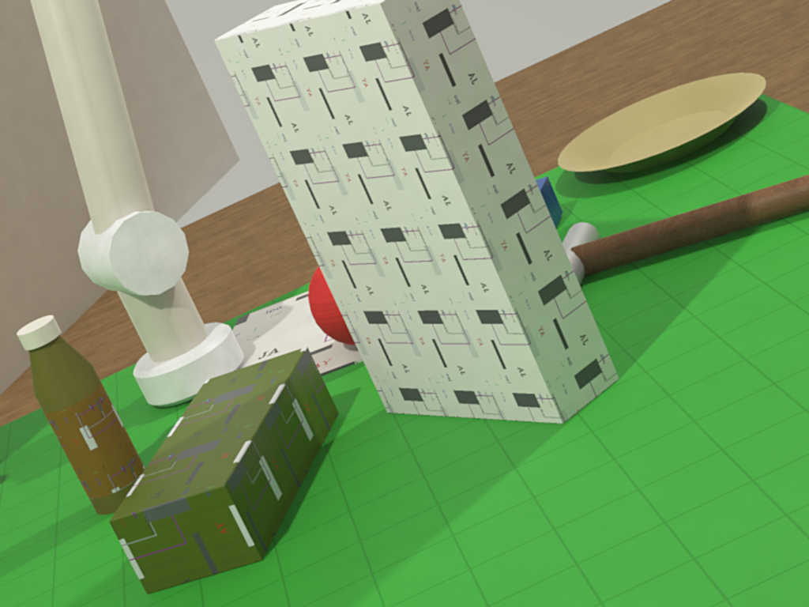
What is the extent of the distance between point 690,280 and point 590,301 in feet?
0.28

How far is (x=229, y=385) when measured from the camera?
1423mm

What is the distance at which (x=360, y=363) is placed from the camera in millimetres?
1536

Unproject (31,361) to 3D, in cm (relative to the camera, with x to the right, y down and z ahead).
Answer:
(-27.9, 4.3, 143.3)

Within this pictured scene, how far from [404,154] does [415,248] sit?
74 mm

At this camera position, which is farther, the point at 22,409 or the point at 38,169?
the point at 38,169

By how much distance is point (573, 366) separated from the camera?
4.121 ft

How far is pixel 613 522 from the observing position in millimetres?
1090

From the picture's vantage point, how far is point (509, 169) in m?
1.23

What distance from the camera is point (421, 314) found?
1.30 metres

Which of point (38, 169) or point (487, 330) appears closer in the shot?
point (487, 330)

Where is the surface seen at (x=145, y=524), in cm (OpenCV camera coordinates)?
(-17.0, 14.5, 125.7)

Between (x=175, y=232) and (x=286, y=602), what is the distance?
1.670ft

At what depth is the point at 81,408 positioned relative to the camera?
142.9cm

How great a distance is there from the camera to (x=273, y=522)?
4.211 feet

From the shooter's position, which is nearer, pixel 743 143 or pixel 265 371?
pixel 265 371

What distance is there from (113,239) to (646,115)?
539 mm
